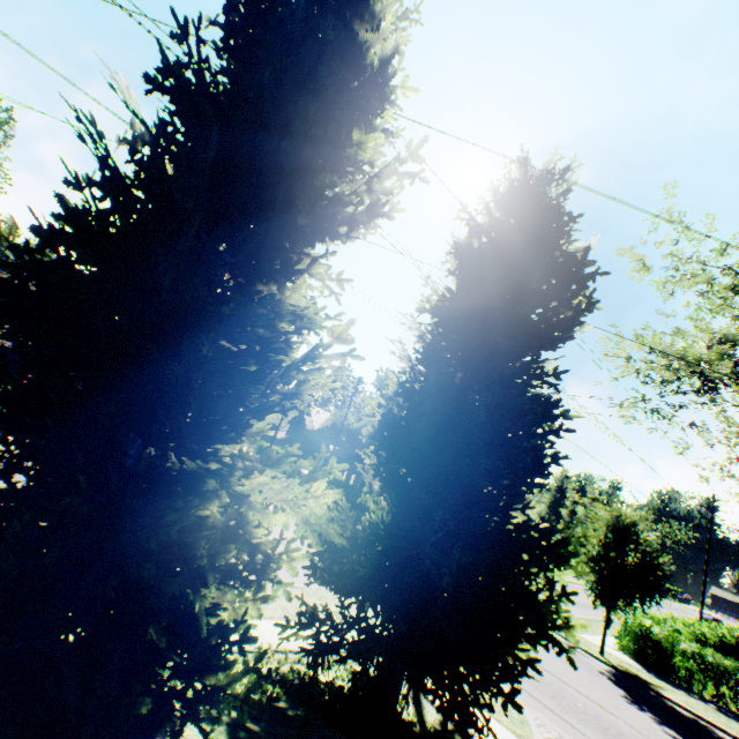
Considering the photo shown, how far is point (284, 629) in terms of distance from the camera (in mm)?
6148

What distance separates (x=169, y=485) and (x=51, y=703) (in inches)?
74.4

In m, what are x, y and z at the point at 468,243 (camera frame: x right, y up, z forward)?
(2.02, 2.59, 7.58)

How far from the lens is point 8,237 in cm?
390

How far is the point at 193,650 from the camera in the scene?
3400 millimetres

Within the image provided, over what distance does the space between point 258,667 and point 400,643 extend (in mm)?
3893

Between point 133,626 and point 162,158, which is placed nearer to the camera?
point 133,626

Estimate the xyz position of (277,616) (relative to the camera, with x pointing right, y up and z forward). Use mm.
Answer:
(-2135, -5734, 8594)

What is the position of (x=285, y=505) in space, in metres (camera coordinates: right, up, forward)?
(-0.88, -1.43, 3.90)

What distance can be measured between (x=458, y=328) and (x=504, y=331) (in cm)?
91

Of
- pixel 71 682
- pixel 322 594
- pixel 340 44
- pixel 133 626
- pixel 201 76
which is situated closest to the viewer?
pixel 71 682

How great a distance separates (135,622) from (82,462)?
153 cm

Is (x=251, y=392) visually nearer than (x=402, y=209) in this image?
Yes

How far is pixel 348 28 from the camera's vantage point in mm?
5039

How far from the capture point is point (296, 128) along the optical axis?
4.21 meters

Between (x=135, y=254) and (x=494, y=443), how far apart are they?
6458 millimetres

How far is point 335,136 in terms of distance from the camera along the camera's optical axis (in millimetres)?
4402

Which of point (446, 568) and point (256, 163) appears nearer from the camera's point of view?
point (256, 163)

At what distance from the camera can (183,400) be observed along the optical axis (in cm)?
335

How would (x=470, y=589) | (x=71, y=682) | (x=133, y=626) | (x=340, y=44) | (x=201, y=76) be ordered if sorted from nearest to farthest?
(x=71, y=682), (x=133, y=626), (x=201, y=76), (x=340, y=44), (x=470, y=589)

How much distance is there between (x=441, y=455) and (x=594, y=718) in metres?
9.05

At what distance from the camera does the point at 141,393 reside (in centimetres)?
373

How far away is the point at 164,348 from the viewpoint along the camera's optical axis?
374 centimetres
